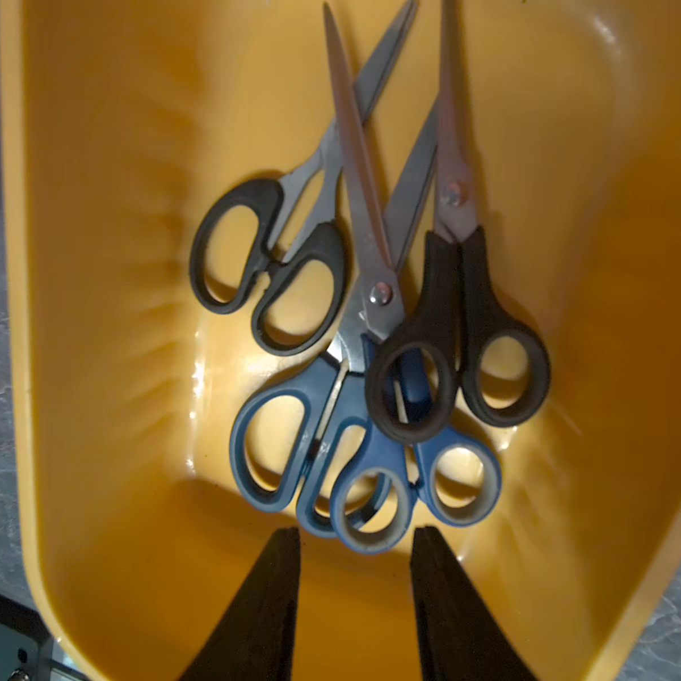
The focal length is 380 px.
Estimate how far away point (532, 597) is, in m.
0.12
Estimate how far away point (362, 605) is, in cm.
16.3
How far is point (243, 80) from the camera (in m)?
0.13
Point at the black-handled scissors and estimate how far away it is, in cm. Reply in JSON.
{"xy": [272, 197], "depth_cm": 13.6}
